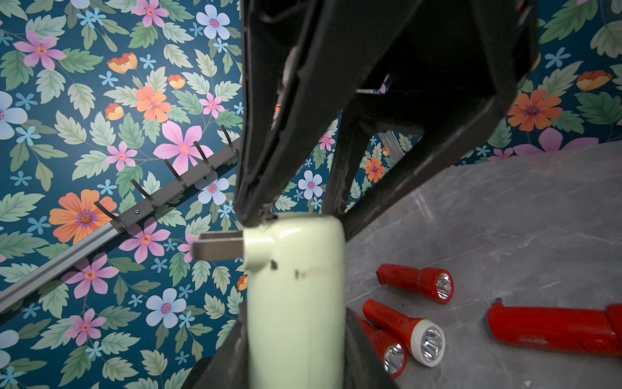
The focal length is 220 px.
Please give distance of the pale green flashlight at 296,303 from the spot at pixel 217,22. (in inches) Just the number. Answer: 29.2
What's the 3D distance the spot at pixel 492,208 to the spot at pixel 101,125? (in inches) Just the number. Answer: 33.5
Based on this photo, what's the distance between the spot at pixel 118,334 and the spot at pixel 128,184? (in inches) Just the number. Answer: 12.7
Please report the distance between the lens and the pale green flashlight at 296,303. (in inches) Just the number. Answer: 2.6
